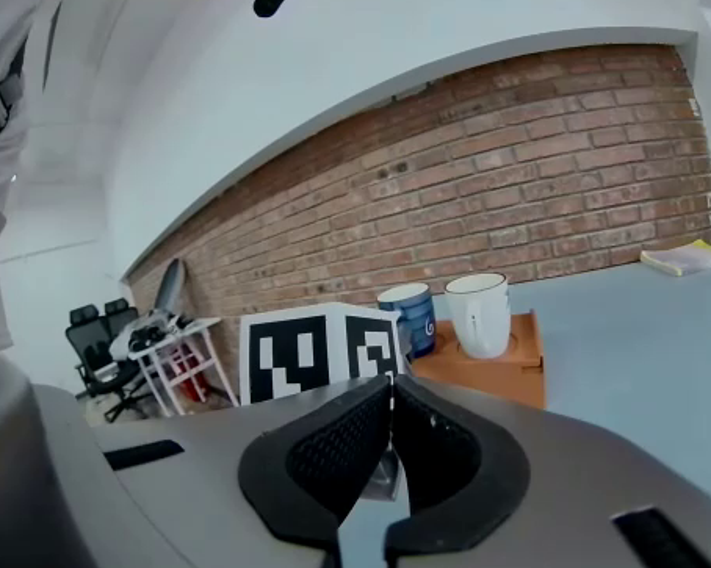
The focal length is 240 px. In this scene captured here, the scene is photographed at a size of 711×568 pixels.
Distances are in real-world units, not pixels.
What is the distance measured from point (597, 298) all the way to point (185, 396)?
117.57 inches

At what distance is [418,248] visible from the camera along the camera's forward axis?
740mm

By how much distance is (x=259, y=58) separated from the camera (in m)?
0.687

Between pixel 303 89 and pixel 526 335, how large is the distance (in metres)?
0.894

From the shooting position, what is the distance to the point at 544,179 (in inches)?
19.55

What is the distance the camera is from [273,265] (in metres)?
1.104

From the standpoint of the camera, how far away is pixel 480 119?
532 mm

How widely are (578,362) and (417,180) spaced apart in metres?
0.631

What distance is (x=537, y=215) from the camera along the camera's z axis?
0.533 meters

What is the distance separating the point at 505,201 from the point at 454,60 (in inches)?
16.32

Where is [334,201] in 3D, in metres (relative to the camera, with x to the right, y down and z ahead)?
(-0.082, -0.304, 0.847)

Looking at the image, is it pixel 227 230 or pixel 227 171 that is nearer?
pixel 227 171

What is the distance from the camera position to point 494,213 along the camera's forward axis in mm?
596

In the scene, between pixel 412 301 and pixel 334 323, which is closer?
pixel 334 323

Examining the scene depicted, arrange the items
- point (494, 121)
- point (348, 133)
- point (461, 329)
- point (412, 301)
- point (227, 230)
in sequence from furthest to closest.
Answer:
1. point (227, 230)
2. point (348, 133)
3. point (494, 121)
4. point (412, 301)
5. point (461, 329)

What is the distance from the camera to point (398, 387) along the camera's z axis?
97 millimetres

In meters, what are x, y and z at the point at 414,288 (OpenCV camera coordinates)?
(0.086, 0.008, 0.343)

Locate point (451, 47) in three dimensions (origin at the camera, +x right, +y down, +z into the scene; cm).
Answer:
(22.2, -59.4, 40.1)

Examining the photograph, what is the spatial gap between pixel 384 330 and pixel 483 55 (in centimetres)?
73.1

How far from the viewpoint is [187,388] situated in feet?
6.357

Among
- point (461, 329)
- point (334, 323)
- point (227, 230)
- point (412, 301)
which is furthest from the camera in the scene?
point (227, 230)

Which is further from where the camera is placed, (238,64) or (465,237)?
(238,64)

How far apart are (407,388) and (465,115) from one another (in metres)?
0.761
